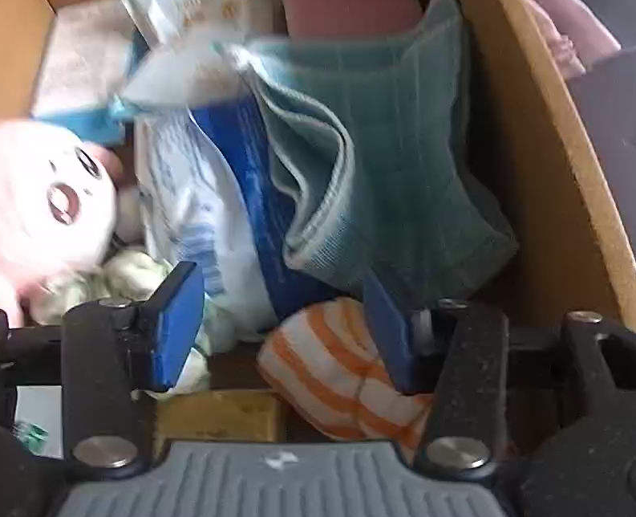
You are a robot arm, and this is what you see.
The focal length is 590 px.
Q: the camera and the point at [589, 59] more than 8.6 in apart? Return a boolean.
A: true
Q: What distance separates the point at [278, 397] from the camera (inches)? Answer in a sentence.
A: The point at [278, 397] sits 9.8 in from the camera.
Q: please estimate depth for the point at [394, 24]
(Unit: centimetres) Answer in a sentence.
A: From the viewpoint of this photo, the point at [394, 24] is 32.2 cm away.
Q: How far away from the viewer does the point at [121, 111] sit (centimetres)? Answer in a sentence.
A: Looking through the camera, the point at [121, 111] is about 32.0 cm away.
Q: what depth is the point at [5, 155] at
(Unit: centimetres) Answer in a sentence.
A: The point at [5, 155] has a depth from the camera of 24.2 cm.
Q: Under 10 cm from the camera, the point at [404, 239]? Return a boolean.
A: false
